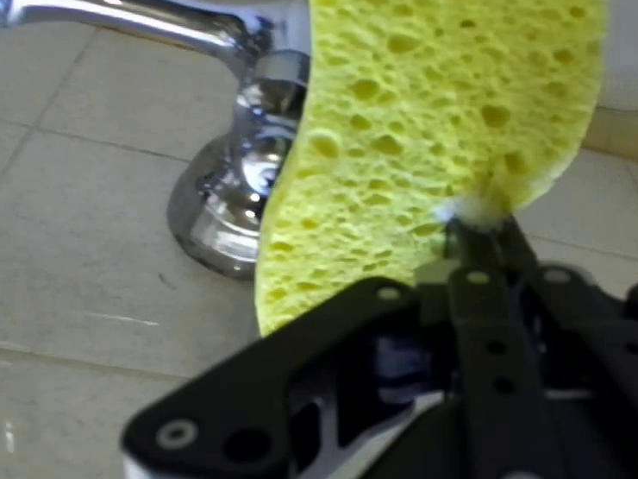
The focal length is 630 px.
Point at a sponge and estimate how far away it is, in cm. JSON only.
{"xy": [427, 87], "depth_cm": 13.6}
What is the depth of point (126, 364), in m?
0.216
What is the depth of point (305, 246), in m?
0.149
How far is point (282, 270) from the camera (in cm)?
15.1
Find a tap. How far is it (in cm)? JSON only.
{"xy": [227, 204], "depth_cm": 25.2}
